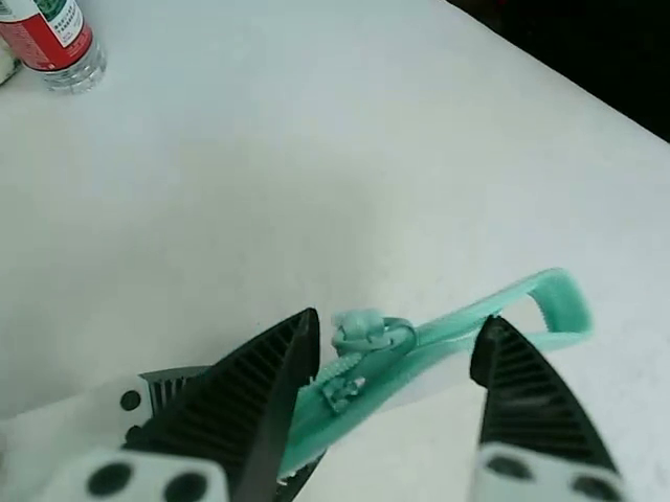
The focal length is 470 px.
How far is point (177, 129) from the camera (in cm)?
40.2
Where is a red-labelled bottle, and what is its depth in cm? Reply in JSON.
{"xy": [47, 36], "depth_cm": 35.8}
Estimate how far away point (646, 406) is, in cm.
34.2
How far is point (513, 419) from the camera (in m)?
0.090
